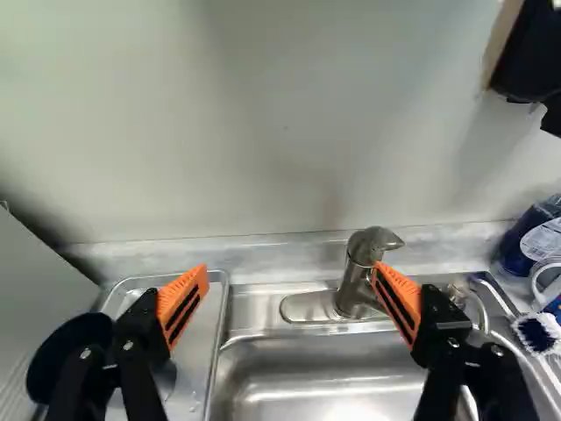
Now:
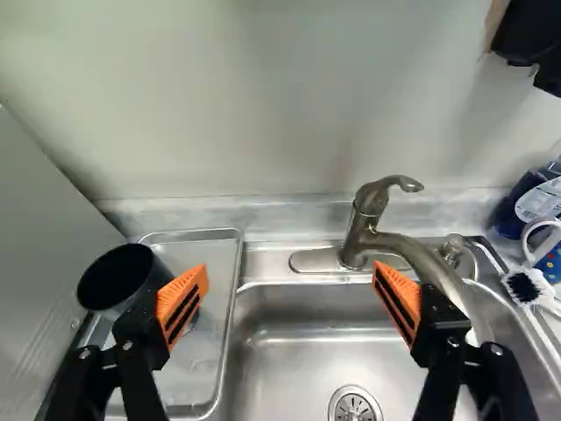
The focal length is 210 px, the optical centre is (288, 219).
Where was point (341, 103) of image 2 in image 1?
[330, 144]
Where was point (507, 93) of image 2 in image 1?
[507, 129]
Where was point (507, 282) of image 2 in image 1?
[518, 328]
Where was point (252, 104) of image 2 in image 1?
[234, 146]
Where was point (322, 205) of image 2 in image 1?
[315, 244]
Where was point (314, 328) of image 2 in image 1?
[310, 379]
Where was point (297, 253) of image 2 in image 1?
[289, 297]
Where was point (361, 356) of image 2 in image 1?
[364, 411]
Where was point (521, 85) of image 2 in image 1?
[522, 122]
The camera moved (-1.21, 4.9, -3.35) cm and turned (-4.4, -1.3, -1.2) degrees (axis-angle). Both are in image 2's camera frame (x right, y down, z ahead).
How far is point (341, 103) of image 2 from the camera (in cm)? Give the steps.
Same point in image 1: (330, 144)
Lens distortion: small
Without the rotation = (330, 144) rotated by (4.4, 1.3, 1.2) degrees = (338, 126)
Parallax in y = 126 − 103 = 23 px
Pixels from centre = 126 − 219 = -93 px
Depth = (focal length × move down − pixels from centre × move ahead) ÷ parallax = (210 × 4.9 − (-93) × (-3.35)) ÷ 23 = (1029 − 311.55) ÷ 23 = 717.45 ÷ 23 = 31.2 cm
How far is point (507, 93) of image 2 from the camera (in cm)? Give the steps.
Same point in image 1: (507, 129)
Lens distortion: too large to triangulate
Depth by eye ≈ 30.4 cm
